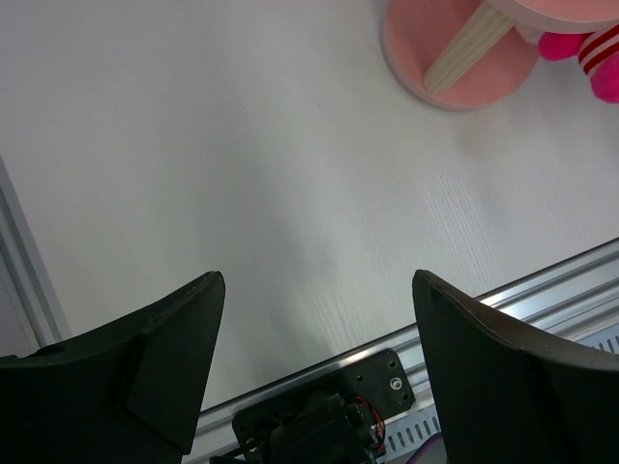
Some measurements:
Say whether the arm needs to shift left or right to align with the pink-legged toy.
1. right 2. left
1.
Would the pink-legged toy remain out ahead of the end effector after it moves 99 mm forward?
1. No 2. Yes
2.
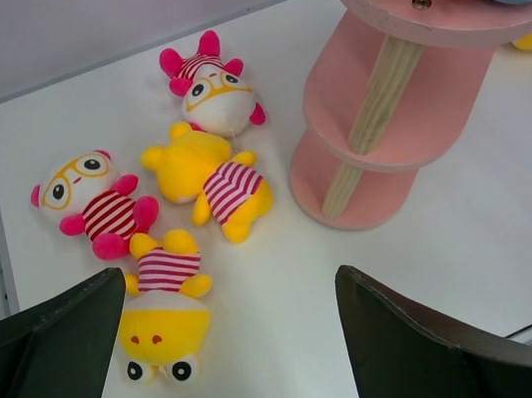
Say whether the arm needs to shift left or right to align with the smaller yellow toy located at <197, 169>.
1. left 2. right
1.
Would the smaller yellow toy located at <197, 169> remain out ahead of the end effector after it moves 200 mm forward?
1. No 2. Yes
2.
